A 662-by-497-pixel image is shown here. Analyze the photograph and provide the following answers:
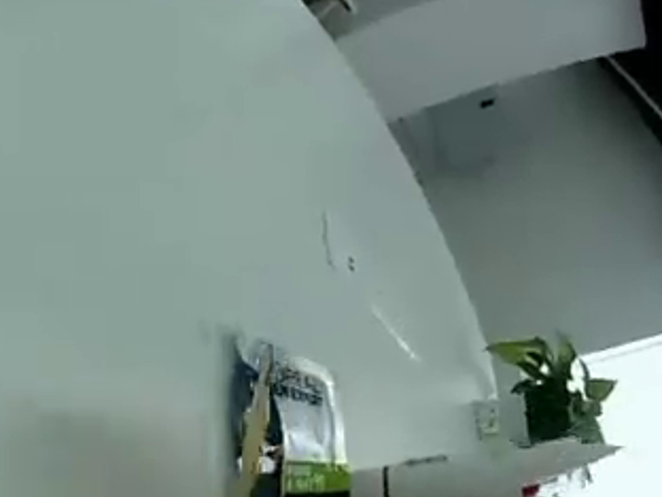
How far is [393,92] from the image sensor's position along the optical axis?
2669 mm

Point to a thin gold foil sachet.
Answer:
(257,434)

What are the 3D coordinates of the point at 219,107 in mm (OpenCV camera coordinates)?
(-69, -96, 284)

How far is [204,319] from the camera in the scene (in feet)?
0.64

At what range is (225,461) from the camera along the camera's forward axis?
0.567 ft

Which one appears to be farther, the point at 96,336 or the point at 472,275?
the point at 472,275

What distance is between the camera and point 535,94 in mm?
3182

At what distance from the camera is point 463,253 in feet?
9.34

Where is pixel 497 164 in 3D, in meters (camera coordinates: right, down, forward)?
(1.206, -0.632, 3.042)

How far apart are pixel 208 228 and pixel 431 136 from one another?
3.41 meters

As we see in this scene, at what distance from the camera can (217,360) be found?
0.19 metres

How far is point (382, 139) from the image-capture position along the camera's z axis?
0.87 metres

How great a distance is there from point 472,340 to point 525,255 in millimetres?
1626

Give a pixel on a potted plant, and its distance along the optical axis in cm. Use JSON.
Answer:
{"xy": [552, 400], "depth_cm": 93.2}

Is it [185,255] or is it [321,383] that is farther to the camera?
[321,383]

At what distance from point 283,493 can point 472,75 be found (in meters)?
2.81

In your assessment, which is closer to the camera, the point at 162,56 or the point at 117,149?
the point at 117,149

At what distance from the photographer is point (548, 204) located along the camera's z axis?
108.13 inches

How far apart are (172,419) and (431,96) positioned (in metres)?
2.83
